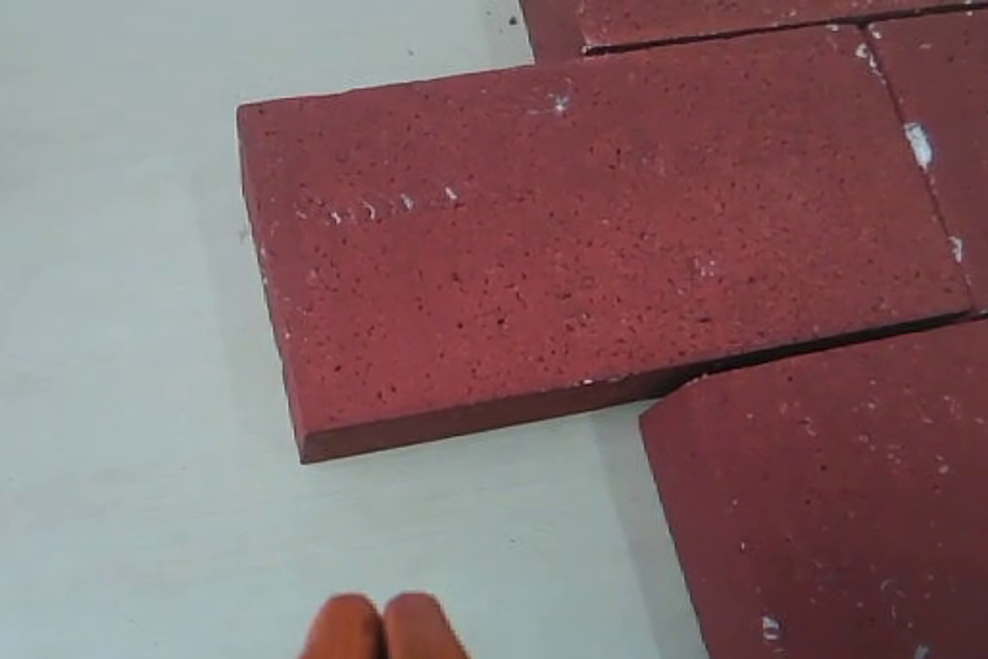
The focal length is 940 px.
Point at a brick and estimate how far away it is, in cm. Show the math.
Location: (519, 244)
Edge pixels: (266, 286), (914, 162)
Apparent span = √((914 − 266)² + (286 − 162)²) = 660 px
True span ≈ 23.5 cm
Depth = focal length × true span ÷ apparent span = 940 × 23.5 ÷ 660 = 33.5 cm
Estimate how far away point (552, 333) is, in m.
0.312
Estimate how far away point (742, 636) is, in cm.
30.9
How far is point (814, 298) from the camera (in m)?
0.323
